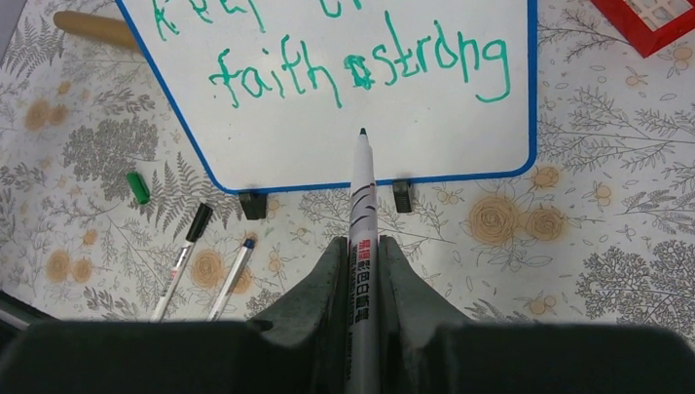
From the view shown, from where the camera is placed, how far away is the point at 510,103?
11.81 inches

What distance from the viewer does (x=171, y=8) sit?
1.040ft

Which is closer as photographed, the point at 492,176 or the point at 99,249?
the point at 492,176

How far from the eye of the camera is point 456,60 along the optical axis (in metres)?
0.290

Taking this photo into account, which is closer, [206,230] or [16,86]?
[206,230]

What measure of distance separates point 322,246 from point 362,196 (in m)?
0.253

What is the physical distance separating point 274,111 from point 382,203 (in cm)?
12.6

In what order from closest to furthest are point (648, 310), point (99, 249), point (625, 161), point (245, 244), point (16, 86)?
1. point (648, 310)
2. point (625, 161)
3. point (245, 244)
4. point (99, 249)
5. point (16, 86)

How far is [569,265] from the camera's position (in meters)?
0.326

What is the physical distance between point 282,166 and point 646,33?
12.50 inches

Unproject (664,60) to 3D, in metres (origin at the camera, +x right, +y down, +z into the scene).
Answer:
(0.260, -0.111, 0.329)

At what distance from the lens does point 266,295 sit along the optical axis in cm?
41.5

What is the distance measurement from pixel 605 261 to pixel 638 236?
0.101 ft

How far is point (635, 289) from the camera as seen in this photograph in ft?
1.010

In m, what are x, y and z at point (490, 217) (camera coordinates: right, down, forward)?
(0.122, 0.018, 0.355)

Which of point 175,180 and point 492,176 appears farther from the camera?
point 175,180

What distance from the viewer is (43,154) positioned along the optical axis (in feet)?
1.863

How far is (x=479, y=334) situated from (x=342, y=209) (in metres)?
0.373

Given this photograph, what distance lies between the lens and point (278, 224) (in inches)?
16.73

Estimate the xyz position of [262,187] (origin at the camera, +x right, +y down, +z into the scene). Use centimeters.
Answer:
(-8.2, -0.9, 41.2)

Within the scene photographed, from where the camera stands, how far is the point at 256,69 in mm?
332

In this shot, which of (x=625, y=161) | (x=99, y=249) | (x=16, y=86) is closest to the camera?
(x=625, y=161)

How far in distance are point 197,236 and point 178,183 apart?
0.070 meters
